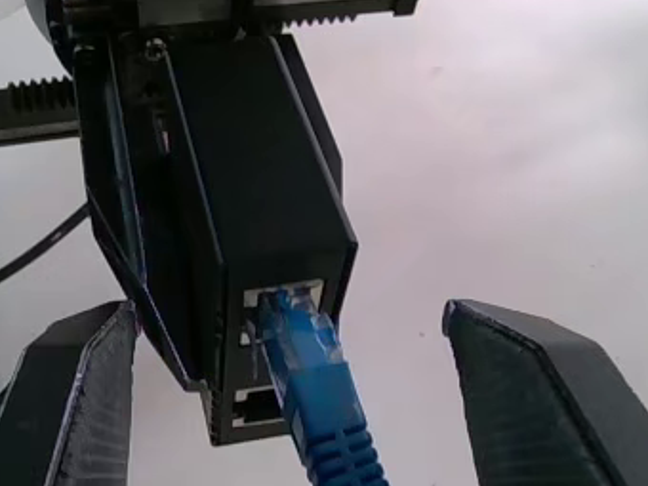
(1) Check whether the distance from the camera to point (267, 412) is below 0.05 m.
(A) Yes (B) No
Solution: (B) No
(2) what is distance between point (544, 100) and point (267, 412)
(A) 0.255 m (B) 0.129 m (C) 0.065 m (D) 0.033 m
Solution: (A) 0.255 m
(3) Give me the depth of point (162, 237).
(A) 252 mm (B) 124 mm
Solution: (B) 124 mm
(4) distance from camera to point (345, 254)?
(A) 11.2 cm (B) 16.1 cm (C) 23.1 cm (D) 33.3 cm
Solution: (A) 11.2 cm
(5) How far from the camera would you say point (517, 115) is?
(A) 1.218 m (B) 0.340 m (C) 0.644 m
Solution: (B) 0.340 m
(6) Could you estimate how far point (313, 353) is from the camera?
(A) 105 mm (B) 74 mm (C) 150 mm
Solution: (A) 105 mm
